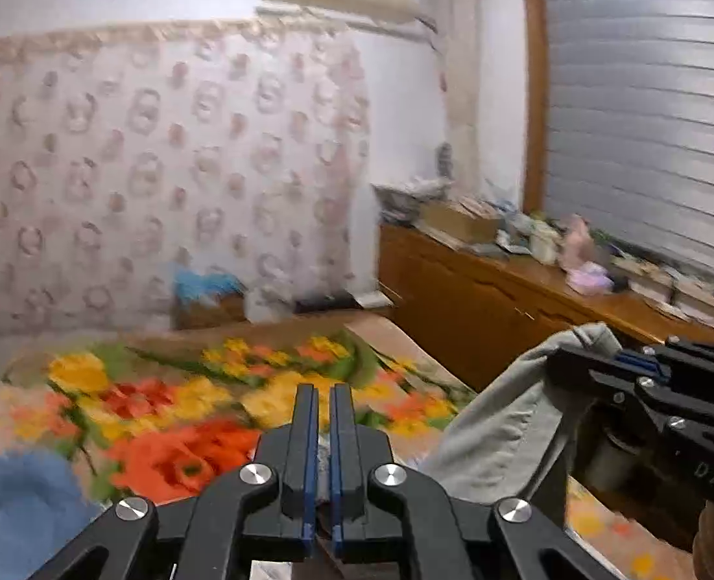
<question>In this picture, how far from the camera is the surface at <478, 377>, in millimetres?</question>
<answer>approx. 1697 millimetres</answer>
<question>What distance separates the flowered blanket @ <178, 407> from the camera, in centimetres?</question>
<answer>approx. 91.6 centimetres</answer>
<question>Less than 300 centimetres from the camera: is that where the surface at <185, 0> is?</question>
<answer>yes</answer>
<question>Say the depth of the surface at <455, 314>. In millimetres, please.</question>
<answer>approx. 1797 millimetres</answer>
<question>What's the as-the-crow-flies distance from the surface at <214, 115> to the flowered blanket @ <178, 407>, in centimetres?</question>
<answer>approx. 136.8 centimetres</answer>
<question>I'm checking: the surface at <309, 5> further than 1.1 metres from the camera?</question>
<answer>yes</answer>
